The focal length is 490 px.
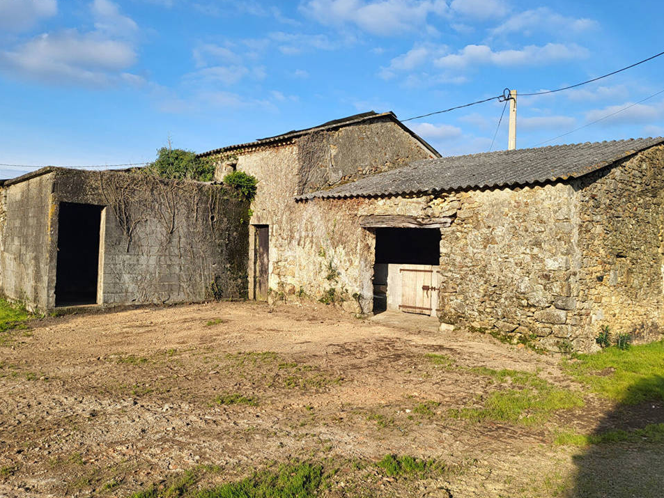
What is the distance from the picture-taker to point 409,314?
39.4ft

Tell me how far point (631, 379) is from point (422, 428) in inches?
154

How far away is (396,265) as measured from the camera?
12.4 m

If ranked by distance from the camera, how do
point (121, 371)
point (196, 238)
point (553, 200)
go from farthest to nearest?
point (196, 238) > point (553, 200) > point (121, 371)

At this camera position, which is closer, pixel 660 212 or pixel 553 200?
pixel 553 200

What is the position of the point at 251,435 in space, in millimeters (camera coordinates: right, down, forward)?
(-766, 1786, 4713)

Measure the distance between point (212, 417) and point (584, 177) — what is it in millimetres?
7251

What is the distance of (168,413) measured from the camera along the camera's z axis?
529 centimetres

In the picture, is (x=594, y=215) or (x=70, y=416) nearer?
(x=70, y=416)

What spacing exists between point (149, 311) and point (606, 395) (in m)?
10.00

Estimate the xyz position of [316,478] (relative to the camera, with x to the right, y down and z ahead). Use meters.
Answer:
(-0.12, 1.77, 3.80)

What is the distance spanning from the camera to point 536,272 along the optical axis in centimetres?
876

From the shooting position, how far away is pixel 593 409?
5.92m

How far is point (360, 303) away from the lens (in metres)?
11.7

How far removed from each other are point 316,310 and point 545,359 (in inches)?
233

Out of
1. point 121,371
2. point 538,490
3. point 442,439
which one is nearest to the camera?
point 538,490

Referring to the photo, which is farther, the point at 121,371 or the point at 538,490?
the point at 121,371

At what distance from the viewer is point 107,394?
5938mm

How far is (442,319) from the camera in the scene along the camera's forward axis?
10.1 m

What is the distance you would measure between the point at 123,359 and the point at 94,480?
4.30m

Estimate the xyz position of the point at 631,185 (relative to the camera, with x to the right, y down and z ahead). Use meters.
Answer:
(5.98, -1.27, 9.82)

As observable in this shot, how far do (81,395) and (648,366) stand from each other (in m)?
8.17

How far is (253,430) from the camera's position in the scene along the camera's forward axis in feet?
15.9
